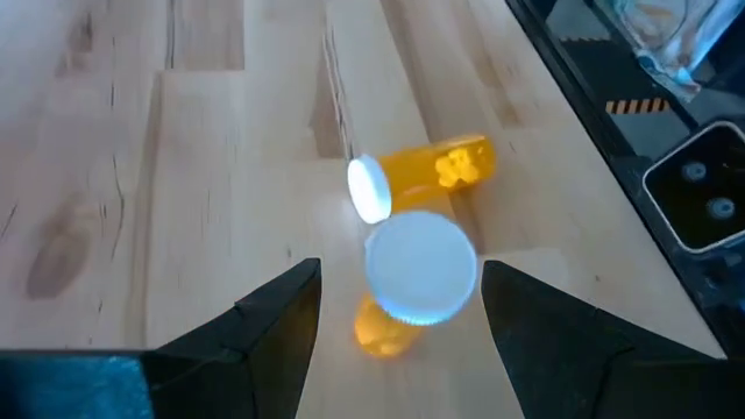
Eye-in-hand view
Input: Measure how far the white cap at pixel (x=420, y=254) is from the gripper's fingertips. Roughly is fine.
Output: 0.03 metres.
